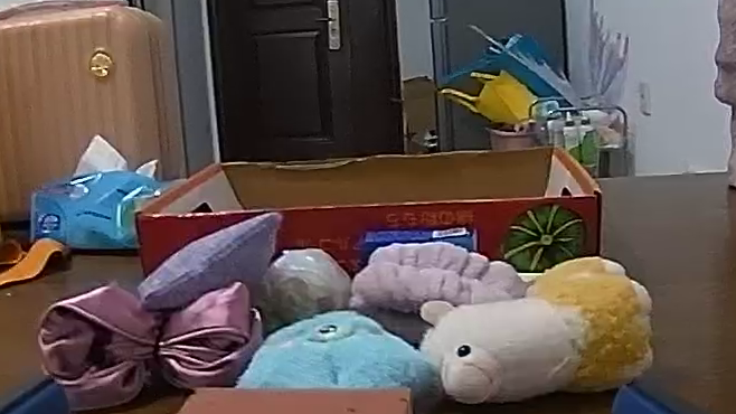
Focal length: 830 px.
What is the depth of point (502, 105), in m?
2.97
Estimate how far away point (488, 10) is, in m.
3.31
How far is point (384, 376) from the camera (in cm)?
38.5
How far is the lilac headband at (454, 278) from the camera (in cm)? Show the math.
Real size ≈ 10.1 cm
Opposite edges: (353, 282), (519, 276)
Apparent size = √((519 − 353)² + (282 − 276)²) = 166 px
Distance = focal length × real size / apparent size = 830 × 10.1 / 166 = 50.5 cm
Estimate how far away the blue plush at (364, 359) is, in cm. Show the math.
Real size ≈ 9.0 cm
Opposite edges: (260, 345), (435, 369)
Apparent size = √((435 − 260)² + (369 − 345)²) = 177 px
Distance = focal length × real size / apparent size = 830 × 9.0 / 177 = 42.2 cm
